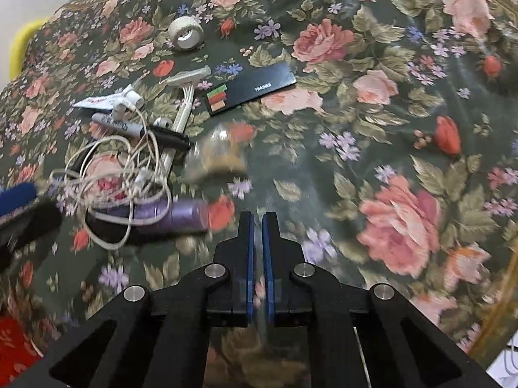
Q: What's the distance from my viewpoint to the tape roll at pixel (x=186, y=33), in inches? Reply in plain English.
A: From where the picture was taken, the tape roll at pixel (x=186, y=33) is about 9.8 inches away.
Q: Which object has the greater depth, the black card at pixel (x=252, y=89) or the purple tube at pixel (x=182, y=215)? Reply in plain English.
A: Of the black card at pixel (x=252, y=89) and the purple tube at pixel (x=182, y=215), the one with the larger depth is the black card.
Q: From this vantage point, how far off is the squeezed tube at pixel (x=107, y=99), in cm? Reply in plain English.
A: In camera coordinates, the squeezed tube at pixel (x=107, y=99) has a depth of 23.3 centimetres.
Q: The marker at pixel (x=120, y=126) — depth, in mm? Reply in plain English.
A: The camera is separated from the marker at pixel (x=120, y=126) by 200 millimetres.
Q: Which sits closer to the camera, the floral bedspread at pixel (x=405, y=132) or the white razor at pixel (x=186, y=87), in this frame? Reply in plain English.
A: Out of the floral bedspread at pixel (x=405, y=132) and the white razor at pixel (x=186, y=87), closest to the camera is the floral bedspread.
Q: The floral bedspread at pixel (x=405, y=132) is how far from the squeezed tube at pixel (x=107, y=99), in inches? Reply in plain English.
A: The squeezed tube at pixel (x=107, y=99) and the floral bedspread at pixel (x=405, y=132) are 10.8 inches apart.
